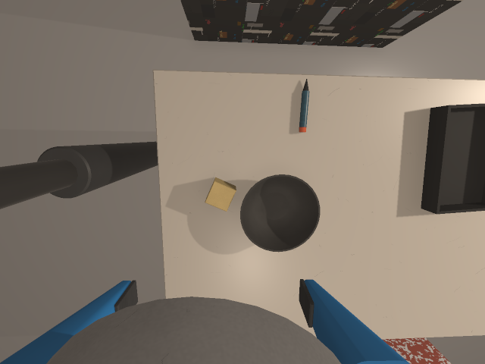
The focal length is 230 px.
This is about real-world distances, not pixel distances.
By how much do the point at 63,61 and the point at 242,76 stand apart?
930 mm

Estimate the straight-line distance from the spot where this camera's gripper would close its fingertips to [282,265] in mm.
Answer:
389

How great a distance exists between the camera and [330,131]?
42.6 centimetres

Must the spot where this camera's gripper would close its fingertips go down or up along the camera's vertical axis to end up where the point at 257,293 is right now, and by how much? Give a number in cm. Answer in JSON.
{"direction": "down", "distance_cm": 17.9}

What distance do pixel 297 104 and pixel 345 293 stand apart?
403 mm

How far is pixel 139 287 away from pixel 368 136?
3.839 feet

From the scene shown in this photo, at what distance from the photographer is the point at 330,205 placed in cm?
45.3

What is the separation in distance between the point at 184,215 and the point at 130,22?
89.6 cm

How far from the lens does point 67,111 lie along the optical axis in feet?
3.136

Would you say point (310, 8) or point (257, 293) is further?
point (310, 8)

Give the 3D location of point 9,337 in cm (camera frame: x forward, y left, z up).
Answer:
(113.1, 113.7, -75.6)

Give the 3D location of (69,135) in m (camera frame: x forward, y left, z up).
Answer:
(0.974, 0.728, 0.196)

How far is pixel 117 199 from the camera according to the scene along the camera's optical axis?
103.6cm

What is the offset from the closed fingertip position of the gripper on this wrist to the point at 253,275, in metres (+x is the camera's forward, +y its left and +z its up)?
(0.360, -0.034, -0.138)

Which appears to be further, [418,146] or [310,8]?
[310,8]

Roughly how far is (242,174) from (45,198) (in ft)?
3.431

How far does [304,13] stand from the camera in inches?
28.33

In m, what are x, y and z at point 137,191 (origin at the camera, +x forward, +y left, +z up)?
(1.035, 0.472, -0.046)

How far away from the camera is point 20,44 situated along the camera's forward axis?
90.1cm

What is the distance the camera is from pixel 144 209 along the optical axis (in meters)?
1.051

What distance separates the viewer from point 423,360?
68.3 cm

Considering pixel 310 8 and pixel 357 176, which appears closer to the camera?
pixel 357 176

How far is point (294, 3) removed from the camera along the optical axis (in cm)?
66.8

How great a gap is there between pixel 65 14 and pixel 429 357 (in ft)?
5.635
